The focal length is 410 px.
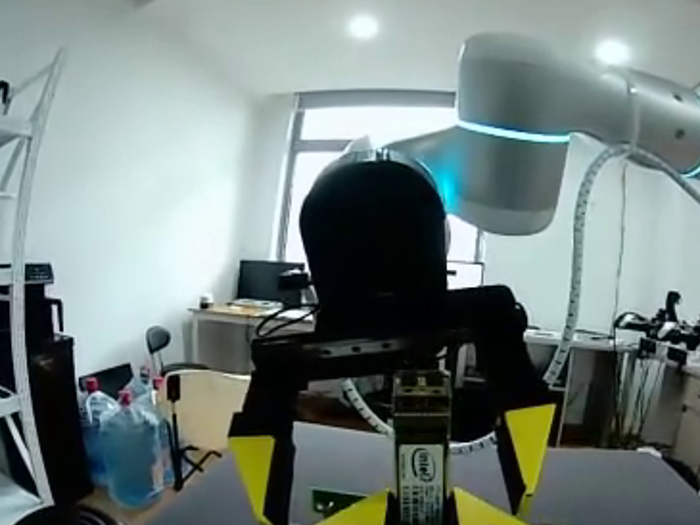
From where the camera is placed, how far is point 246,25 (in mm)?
2281

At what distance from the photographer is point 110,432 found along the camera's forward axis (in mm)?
1415

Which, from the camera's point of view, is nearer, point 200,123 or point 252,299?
point 200,123

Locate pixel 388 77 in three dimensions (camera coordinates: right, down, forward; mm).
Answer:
(242, -1471, 2945)

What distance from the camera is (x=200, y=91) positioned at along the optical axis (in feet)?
8.786

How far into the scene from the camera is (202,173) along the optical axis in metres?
2.858

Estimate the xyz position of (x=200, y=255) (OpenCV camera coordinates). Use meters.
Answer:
(-1.134, -0.087, 2.924)

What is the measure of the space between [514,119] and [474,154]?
4.4 cm

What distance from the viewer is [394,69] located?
9.157 ft

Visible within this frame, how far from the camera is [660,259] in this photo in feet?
7.726

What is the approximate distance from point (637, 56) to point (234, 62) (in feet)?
9.059

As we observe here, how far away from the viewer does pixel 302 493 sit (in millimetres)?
417

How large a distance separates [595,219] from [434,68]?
64.24 inches

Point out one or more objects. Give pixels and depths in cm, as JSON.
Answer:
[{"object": "small metal optical module", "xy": [420, 462], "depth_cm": 9.5}]

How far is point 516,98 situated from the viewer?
258 millimetres

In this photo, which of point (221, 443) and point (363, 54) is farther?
point (363, 54)

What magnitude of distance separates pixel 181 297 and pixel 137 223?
2.234ft

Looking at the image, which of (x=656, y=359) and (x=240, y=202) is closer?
(x=656, y=359)
